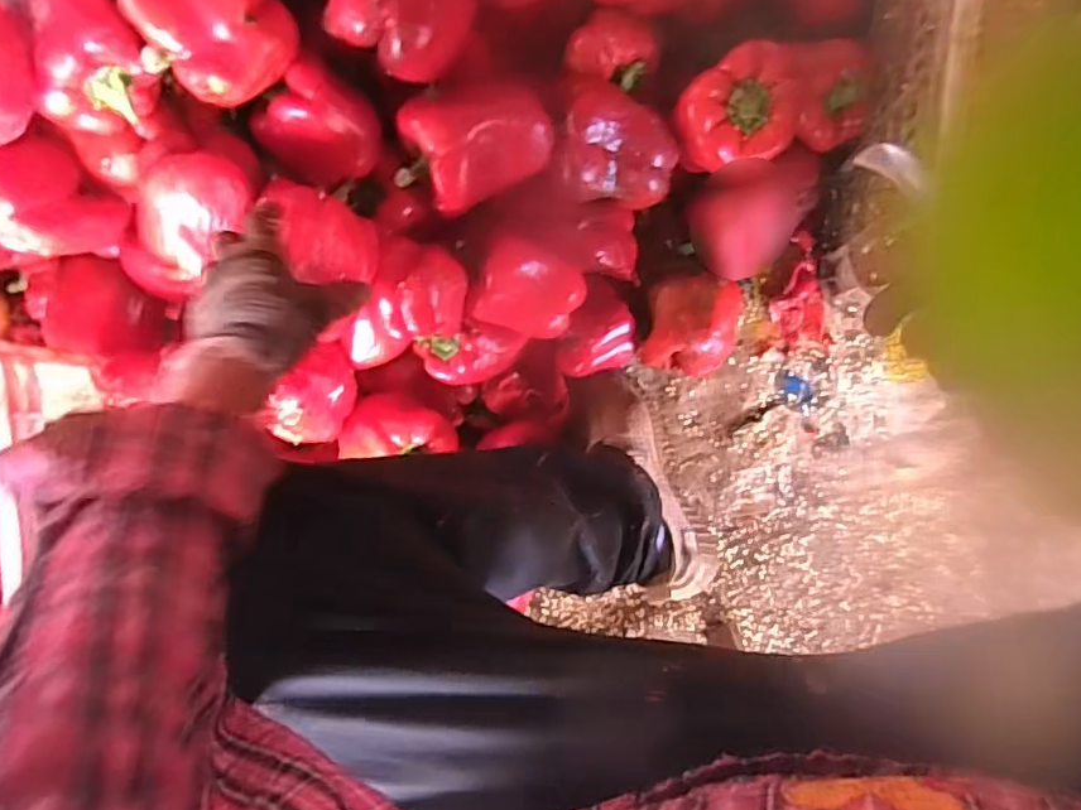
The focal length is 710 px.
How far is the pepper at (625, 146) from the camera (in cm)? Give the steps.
Edges: (619, 88), (619, 203)
Real span ~ 9.9 cm
Span in the image = 203 - 88 = 115 px
Depth = focal length * real span / span in the image = 710 * 9.9 / 115 = 61.1 cm
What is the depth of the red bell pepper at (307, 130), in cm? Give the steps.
Edges: (272, 93), (371, 172)
Real span ~ 10.2 cm
Span in the image = sqrt((371 - 272)**2 + (172 - 93)**2) = 127 px
Depth = focal length * real span / span in the image = 710 * 10.2 / 127 = 57.0 cm
